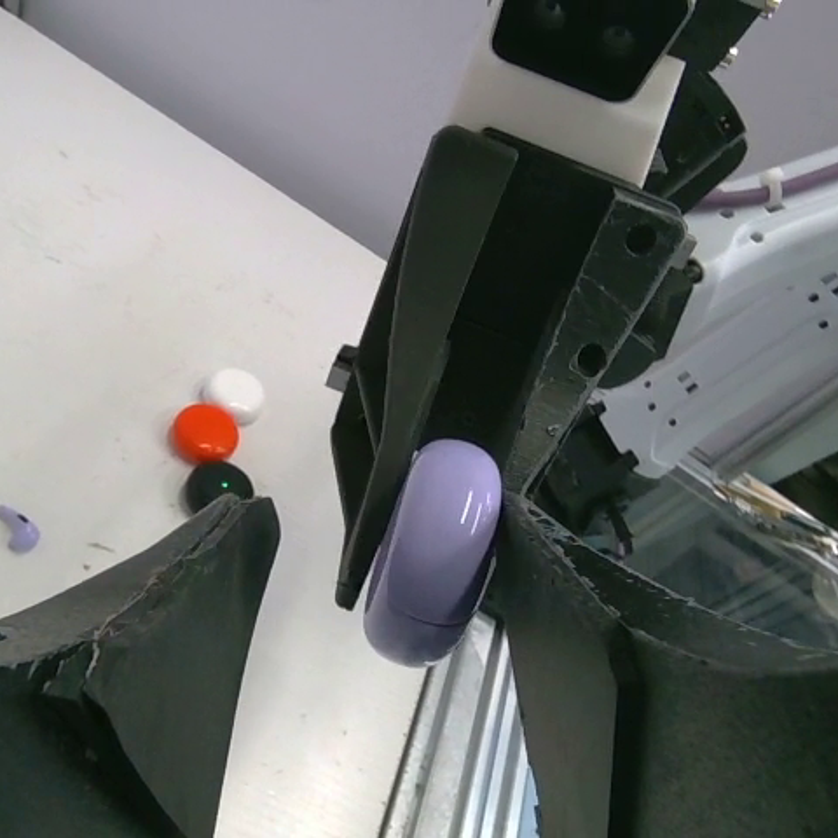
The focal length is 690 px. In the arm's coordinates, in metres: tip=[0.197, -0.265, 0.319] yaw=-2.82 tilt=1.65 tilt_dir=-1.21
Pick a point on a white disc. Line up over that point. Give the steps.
White disc: pixel (236, 391)
Going straight down, the gripper lands at: (374, 508)
Error right in the image ≈ 0.005 m (measured parallel to the ground, though from here the point appears left of the landing spot)
Error up in the image ≈ 0.301 m
Image right, in the arm's axes = (cos(yaw), sin(yaw)) = (cos(-2.82), sin(-2.82)) = (-0.949, -0.316)
Image up, in the arm's axes = (-sin(yaw), cos(yaw)) = (0.316, -0.949)
Move = error right * image right + error up * image up = 0.005 * (-0.949, -0.316) + 0.301 * (0.316, -0.949) = (0.090, -0.287) m
Target = tip + move = (0.197, -0.265) + (0.090, -0.287) = (0.287, -0.552) m
Distance to move = sqrt(0.090^2 + (-0.287)^2) = 0.301 m
Already lined up (within 0.02 m)? 0.301 >= 0.02, so no
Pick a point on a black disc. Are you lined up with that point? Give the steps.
Black disc: pixel (212, 480)
Going straight down, the gripper lands at: (374, 508)
Error right in the image ≈ 0.002 m
Error up in the image ≈ 0.211 m
Image right, in the arm's axes = (cos(yaw), sin(yaw)) = (cos(-2.82), sin(-2.82)) = (-0.949, -0.316)
Image up, in the arm's axes = (-sin(yaw), cos(yaw)) = (0.316, -0.949)
Move = error right * image right + error up * image up = 0.002 * (-0.949, -0.316) + 0.211 * (0.316, -0.949) = (0.065, -0.201) m
Target = tip + move = (0.197, -0.265) + (0.065, -0.201) = (0.262, -0.466) m
Distance to move = sqrt(0.065^2 + (-0.201)^2) = 0.211 m
Lined up (within 0.02 m)? 0.211 >= 0.02, so no
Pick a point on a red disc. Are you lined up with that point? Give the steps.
Red disc: pixel (205, 432)
Going straight down, the gripper lands at: (374, 508)
Error right in the image ≈ -0.011 m
Error up in the image ≈ 0.251 m
Image right, in the arm's axes = (cos(yaw), sin(yaw)) = (cos(-2.82), sin(-2.82)) = (-0.949, -0.316)
Image up, in the arm's axes = (-sin(yaw), cos(yaw)) = (0.316, -0.949)
Move = error right * image right + error up * image up = -0.011 * (-0.949, -0.316) + 0.251 * (0.316, -0.949) = (0.090, -0.235) m
Target = tip + move = (0.197, -0.265) + (0.090, -0.235) = (0.287, -0.500) m
Distance to move = sqrt(0.090^2 + (-0.235)^2) = 0.252 m
Lined up (within 0.02 m)? 0.252 >= 0.02, so no
